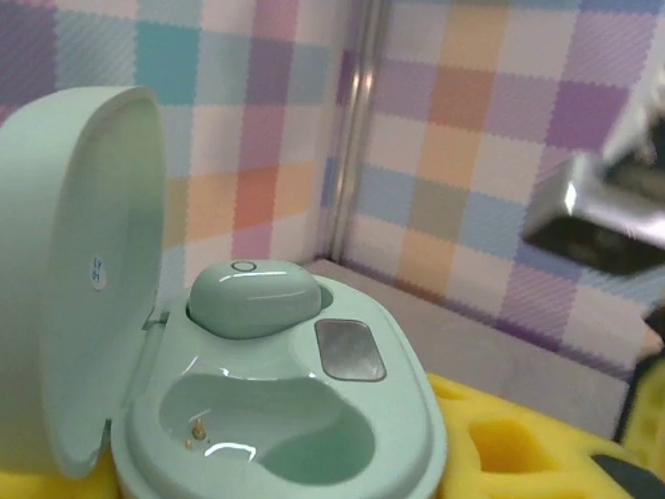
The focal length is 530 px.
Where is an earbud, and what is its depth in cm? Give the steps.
Pixel: (242, 298)
Endpoints: (189, 300), (320, 300)
Apparent size = 320 − 189 = 131 px
True size ≈ 2.2 cm
Depth = focal length × true size / apparent size = 530 × 2.2 / 131 = 8.9 cm
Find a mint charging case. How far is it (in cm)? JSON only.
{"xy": [316, 415], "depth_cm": 6.6}
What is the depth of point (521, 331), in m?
0.774
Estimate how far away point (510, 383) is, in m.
0.592
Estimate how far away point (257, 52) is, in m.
0.692
